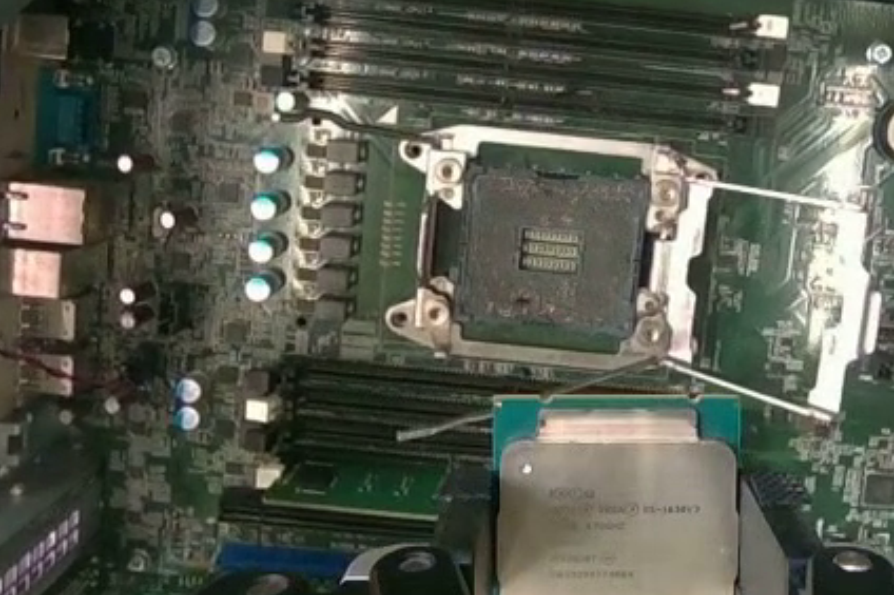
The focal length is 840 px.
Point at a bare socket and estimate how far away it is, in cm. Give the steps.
Pixel: (536, 239)
Endpoints: (418, 238), (689, 261)
Span in pixels = √((689 - 418)² + (261 - 238)²) = 272 px
Actual span ≈ 8.7 cm
Depth = focal length × actual span / span in pixels = 840 × 8.7 / 272 = 26.9 cm
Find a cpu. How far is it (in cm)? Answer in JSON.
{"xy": [618, 545], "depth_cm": 15.0}
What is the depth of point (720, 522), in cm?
15.1
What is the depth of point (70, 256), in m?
0.249
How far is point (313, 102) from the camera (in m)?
0.269
